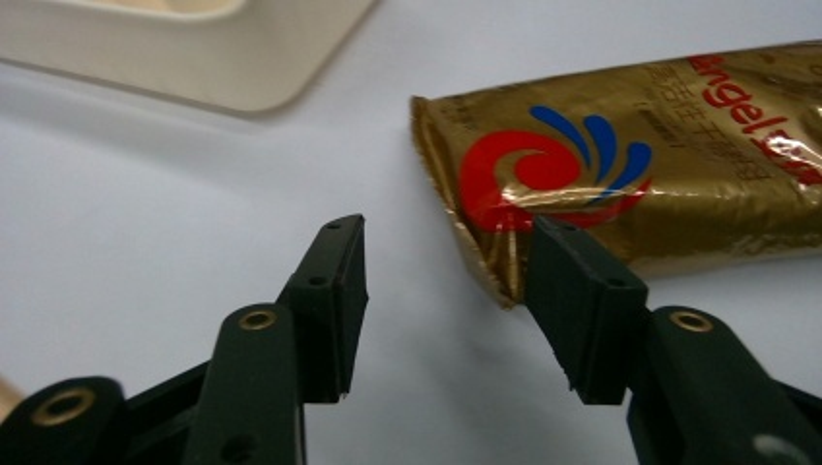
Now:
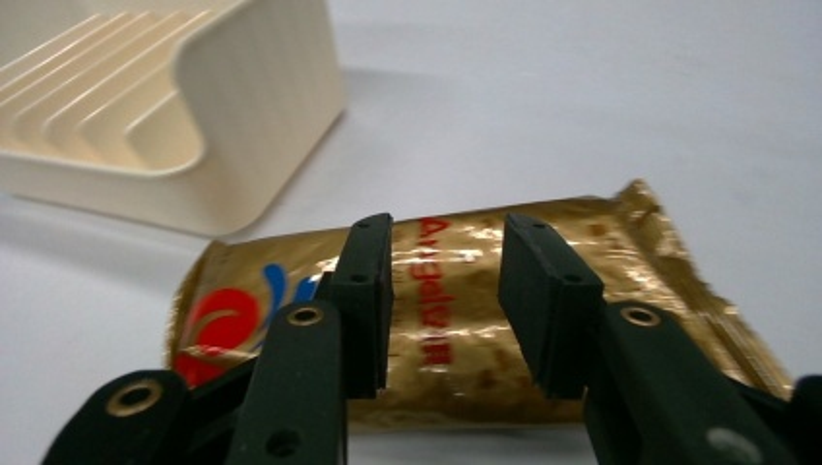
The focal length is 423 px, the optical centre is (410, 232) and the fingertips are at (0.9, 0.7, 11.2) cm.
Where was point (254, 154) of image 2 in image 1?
[299, 14]
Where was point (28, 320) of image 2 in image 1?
[33, 191]
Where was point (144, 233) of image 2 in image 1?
[162, 108]
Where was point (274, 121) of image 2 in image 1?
out of view
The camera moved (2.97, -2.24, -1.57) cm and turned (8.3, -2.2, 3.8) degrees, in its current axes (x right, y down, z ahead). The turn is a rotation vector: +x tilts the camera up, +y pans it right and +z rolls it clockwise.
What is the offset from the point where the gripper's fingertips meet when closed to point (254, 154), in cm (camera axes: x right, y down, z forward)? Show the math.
Same point in image 1: (299, 14)
Lens distortion: small
Without the rotation = (299, 14) rotated by (-8.3, 2.2, -3.8) degrees = (311, 95)
Disparity in y = 95 - 154 = -59 px
Pixels from centre = 95 - 232 = -137 px
Depth = (focal length * move down - pixels from centre * move ahead) / disparity = (423 * (-2.24) - (-137) * (-1.57)) / (-59) = (-947.52 - 215.09) / (-59) = -1162.61 / (-59) = 19.7 cm
Right of the camera = (x - centre x) * depth / focal length = (254 - 410) * 19.7 / 423 = -7.3 cm
Down from the camera = (y - centre y) * depth / focal length = (154 - 232) * 19.7 / 423 = -3.6 cm
Offset = (right, down, depth) - fingertips = (-7.3, -3.6, 19.7) - (0.9, 0.7, 11.2) = (-8.2, -4.3, 8.5) cm
If I closed now, would that point be between the fingertips? no
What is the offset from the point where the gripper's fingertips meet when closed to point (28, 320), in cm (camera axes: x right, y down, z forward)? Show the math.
Same point in image 1: (33, 191)
Lens distortion: small
Without the rotation = (33, 191) rotated by (-8.3, 2.2, -3.8) degrees = (61, 276)
Disparity in y = 276 - 320 = -44 px
Pixels from centre = 276 - 232 = 44 px
Depth = (focal length * move down - pixels from centre * move ahead) / disparity = (423 * (-2.24) - 44 * (-1.57)) / (-44) = (-947.52 - (-69.08)) / (-44) = -878.44 / (-44) = 20.0 cm
Right of the camera ≈ -18.3 cm
Down from the camera ≈ 4.2 cm
Offset = (right, down, depth) - fingertips = (-18.3, 4.2, 20.0) - (0.9, 0.7, 11.2) = (-19.2, 3.5, 8.8) cm
If I closed now, would that point be between the fingertips? no
